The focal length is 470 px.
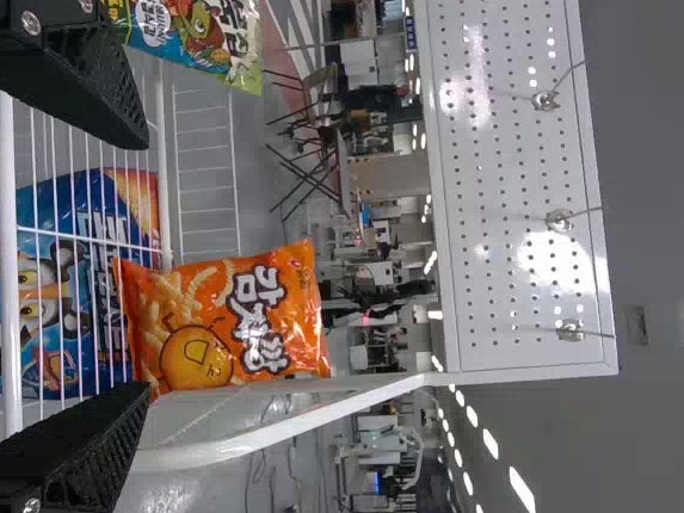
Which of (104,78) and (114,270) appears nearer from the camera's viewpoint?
(104,78)

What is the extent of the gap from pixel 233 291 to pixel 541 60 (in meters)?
0.411

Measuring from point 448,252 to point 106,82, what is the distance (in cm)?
44.8

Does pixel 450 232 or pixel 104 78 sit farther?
pixel 450 232

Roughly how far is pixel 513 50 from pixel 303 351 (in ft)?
1.320

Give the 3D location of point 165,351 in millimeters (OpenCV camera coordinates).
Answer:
(-185, 100, 487)

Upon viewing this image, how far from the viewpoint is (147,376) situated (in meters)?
0.491

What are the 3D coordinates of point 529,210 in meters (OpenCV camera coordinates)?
(0.196, -0.048, 0.494)

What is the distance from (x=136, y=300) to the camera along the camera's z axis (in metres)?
0.497

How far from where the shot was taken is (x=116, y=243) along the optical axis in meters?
0.536

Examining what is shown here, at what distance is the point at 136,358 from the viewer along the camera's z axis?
19.53 inches

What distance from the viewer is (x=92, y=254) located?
1.740 feet

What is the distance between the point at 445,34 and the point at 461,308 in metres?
0.313

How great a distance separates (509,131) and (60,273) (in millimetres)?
522

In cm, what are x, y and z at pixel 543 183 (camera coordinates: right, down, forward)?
(20.9, -7.6, 49.0)

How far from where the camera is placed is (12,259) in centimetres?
35.3

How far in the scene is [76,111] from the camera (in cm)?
12.7

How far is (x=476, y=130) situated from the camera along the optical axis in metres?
0.524

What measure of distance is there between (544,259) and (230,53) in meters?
0.423

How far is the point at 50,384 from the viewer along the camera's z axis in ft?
1.699

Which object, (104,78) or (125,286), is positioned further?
(125,286)
